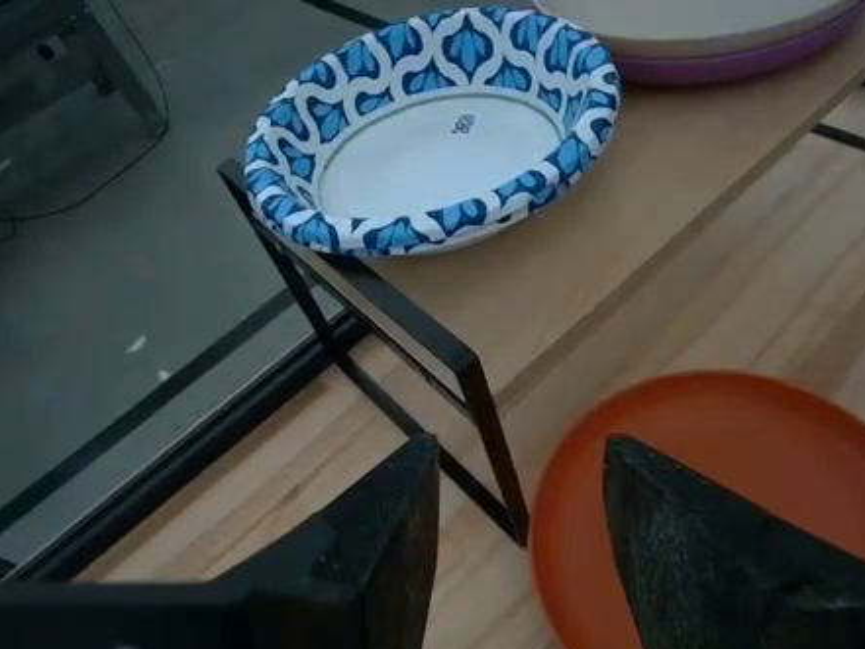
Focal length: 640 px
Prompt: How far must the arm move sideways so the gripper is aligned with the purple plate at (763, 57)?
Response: 13.4 centimetres right or so.

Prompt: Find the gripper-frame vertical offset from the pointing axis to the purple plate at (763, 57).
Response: It's 8.9 centimetres up.

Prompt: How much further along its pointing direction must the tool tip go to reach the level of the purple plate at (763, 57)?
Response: Around 25.0 centimetres forward.

